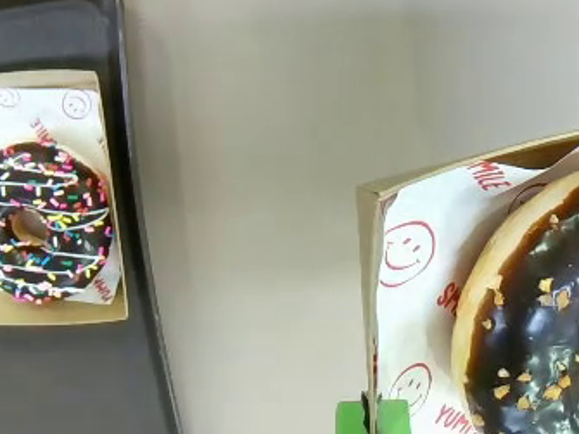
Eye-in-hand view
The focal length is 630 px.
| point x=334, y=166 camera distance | 36.2 cm |
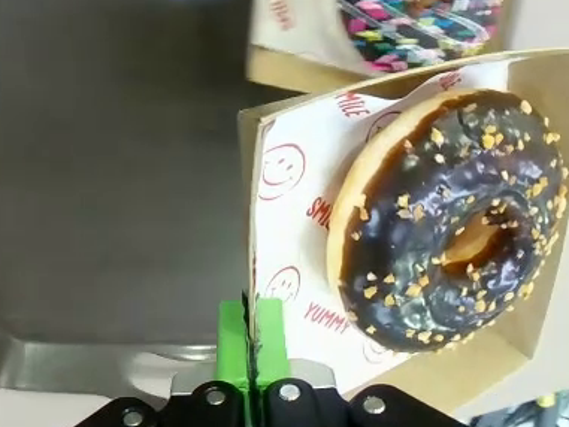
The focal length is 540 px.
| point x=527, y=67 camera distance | 17.3 cm |
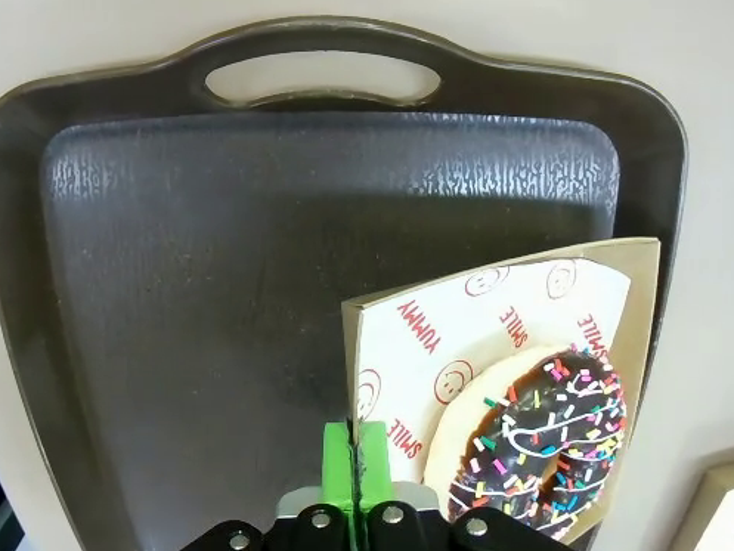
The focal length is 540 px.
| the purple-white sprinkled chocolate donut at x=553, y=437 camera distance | 16.6 cm |
